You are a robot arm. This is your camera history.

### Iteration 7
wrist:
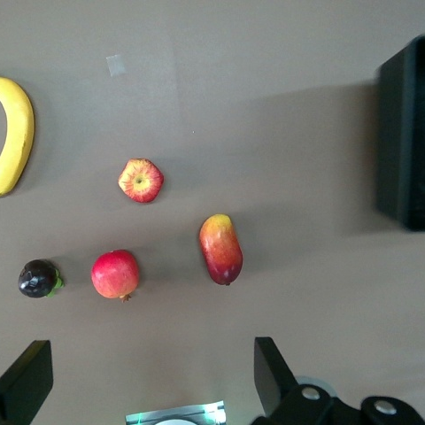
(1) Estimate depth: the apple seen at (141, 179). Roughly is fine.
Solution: about 52 cm
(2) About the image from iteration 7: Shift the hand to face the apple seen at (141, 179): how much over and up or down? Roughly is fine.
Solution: left 4 cm; up 9 cm

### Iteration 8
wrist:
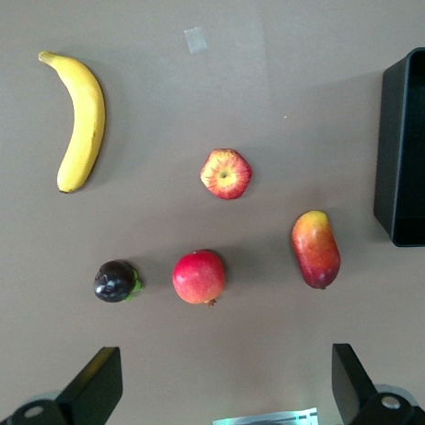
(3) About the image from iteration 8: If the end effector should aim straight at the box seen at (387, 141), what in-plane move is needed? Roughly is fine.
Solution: right 19 cm; up 14 cm

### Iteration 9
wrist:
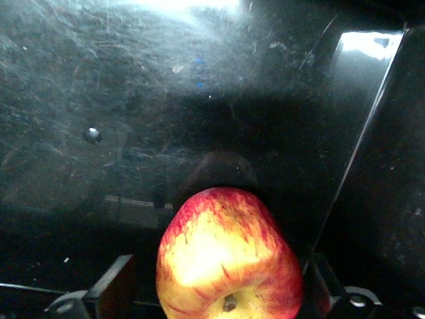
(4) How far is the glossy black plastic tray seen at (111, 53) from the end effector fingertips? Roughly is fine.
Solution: about 13 cm

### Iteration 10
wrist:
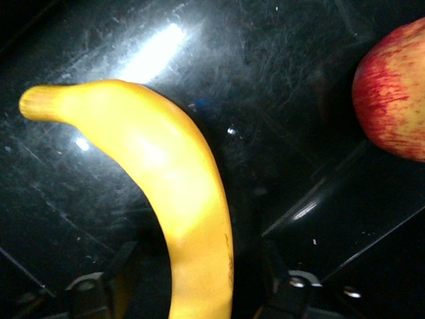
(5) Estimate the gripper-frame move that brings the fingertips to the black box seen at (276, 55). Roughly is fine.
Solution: right 4 cm; up 11 cm; back 0 cm
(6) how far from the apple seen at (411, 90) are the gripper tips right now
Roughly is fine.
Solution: about 13 cm
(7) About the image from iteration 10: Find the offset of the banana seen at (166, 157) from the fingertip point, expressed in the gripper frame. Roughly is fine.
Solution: left 1 cm; up 6 cm; back 4 cm
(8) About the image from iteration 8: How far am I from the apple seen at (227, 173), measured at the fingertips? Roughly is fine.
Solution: about 33 cm
